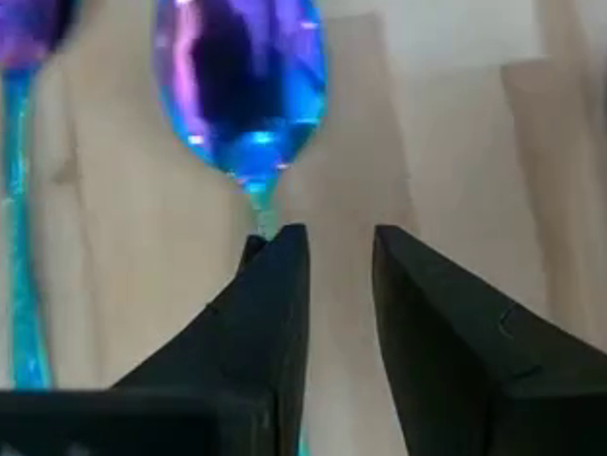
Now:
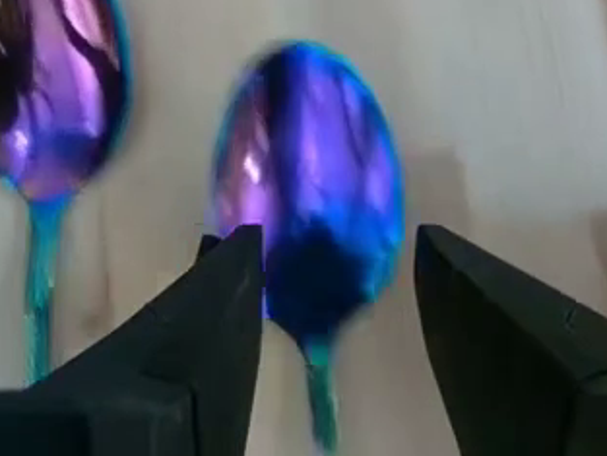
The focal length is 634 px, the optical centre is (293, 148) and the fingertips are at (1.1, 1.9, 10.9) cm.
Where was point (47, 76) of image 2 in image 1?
out of view
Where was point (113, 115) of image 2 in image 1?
out of view
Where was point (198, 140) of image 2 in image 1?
[146, 9]
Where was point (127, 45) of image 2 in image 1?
out of view
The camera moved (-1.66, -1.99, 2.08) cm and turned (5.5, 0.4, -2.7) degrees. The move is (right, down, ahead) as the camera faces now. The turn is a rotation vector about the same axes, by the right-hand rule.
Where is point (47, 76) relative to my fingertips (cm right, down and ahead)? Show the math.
Match in image 1: out of view, so can't triangulate
Estimated depth ≈ 13.8 cm
Right of the camera = (x − centre x) × depth / focal length = (47 − 293) × 13.8 / 634 = -5.4 cm
Down from the camera = (y − centre y) × depth / focal length = (76 − 148) × 13.8 / 634 = -1.6 cm
From the fingertips = (right, down, depth) − fingertips = (-5.4, -1.6, 13.8) − (1.1, 1.9, 10.9) = (-6.5, -3.5, 2.9) cm
Would the fingertips close on that exact spot? no
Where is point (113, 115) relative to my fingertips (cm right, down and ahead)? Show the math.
Match in image 1: out of view, so can't triangulate
Estimated depth ≈ 14.5 cm
Right of the camera = (x − centre x) × depth / focal length = (113 − 293) × 14.5 / 634 = -4.1 cm
Down from the camera = (y − centre y) × depth / focal length = (115 − 148) × 14.5 / 634 = -0.8 cm
From the fingertips = (right, down, depth) − fingertips = (-4.1, -0.8, 14.5) − (1.1, 1.9, 10.9) = (-5.2, -2.7, 3.6) cm
Would the fingertips close on that exact spot? no
